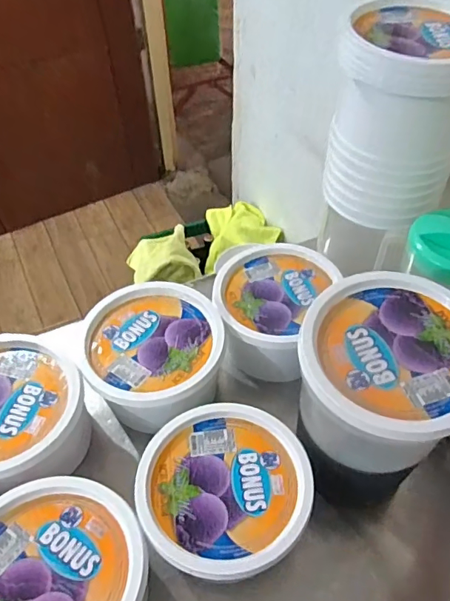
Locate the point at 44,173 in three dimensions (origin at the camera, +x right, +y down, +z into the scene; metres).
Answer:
(-0.761, -0.522, 2.246)

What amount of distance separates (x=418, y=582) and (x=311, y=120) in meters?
0.903

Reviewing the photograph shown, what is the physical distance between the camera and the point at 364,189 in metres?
0.684

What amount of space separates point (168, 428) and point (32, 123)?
74.39 inches

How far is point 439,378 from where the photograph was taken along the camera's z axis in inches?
15.98

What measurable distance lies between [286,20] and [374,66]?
0.548m

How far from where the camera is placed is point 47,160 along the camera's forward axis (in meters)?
2.210

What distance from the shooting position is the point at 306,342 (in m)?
0.426

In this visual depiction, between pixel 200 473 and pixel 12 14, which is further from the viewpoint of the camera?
pixel 12 14

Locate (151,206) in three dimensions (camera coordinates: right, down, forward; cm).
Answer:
(-33.9, -43.0, 244.1)

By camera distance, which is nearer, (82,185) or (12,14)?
(12,14)

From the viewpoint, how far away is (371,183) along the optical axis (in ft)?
2.205

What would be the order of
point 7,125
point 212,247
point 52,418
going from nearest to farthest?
point 52,418, point 212,247, point 7,125

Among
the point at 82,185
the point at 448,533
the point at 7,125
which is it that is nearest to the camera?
the point at 448,533

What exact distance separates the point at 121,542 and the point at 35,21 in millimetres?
1877

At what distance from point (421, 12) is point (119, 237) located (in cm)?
195.4

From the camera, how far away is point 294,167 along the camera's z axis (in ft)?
4.024

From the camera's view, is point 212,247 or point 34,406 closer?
point 34,406

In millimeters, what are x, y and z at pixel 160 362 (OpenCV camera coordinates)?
(-74, 76, 582)

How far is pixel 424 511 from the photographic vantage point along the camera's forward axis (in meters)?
0.651

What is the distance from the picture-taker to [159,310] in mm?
634

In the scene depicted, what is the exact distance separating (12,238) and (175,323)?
1901 mm

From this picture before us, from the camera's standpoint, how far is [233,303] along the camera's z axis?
644 millimetres
